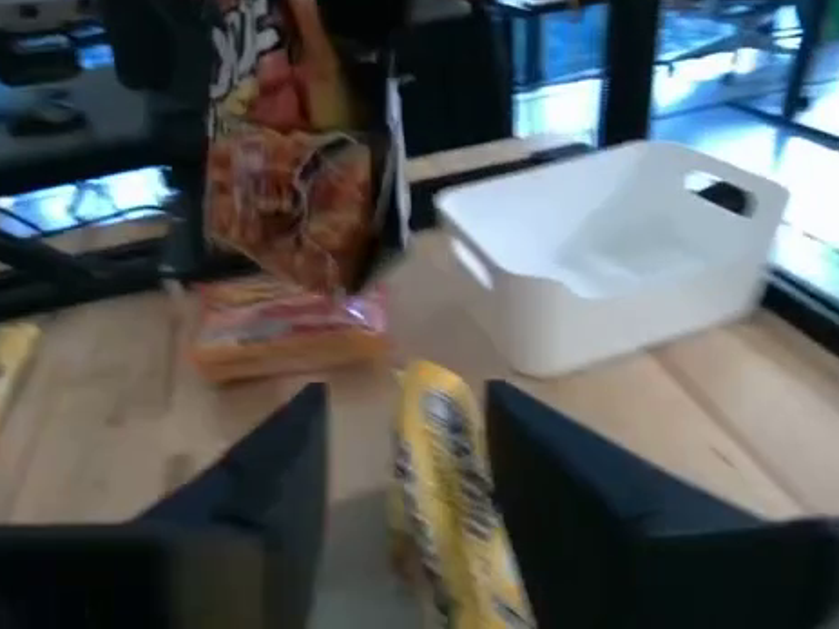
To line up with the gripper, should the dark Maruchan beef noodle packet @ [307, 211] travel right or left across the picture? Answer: right
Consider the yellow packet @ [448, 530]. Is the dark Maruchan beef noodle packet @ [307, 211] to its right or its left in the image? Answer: left
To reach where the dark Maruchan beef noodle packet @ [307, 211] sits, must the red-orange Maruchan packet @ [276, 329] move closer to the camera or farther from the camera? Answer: closer
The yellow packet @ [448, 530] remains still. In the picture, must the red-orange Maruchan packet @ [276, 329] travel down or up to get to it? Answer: down
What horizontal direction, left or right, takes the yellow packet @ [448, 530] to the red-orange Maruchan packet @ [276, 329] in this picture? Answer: left
